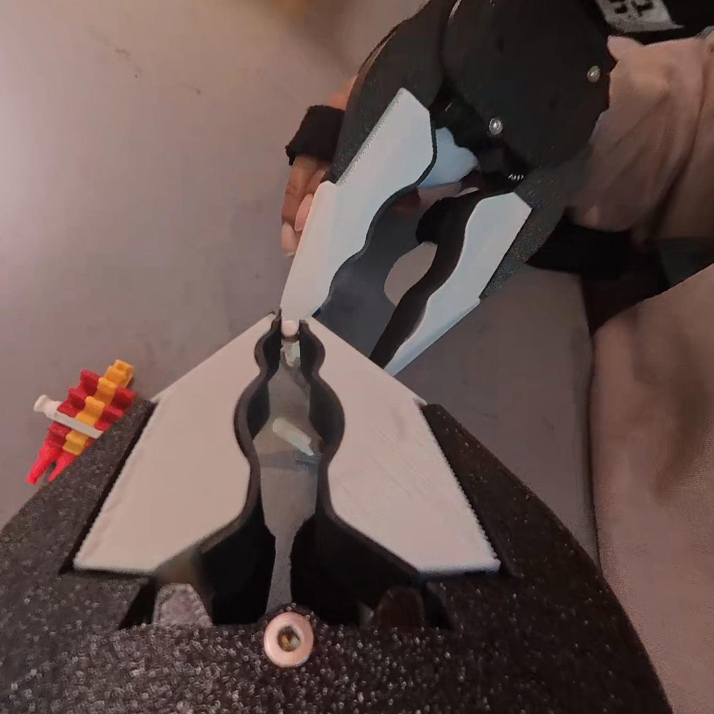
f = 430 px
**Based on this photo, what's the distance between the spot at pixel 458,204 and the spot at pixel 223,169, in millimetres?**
~128mm

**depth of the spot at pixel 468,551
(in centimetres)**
~6.9cm

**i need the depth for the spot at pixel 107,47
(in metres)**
~0.220m

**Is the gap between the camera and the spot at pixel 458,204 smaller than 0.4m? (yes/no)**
yes

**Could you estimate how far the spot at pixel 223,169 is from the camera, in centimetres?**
~22.8cm

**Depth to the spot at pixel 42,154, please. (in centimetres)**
~17.7cm

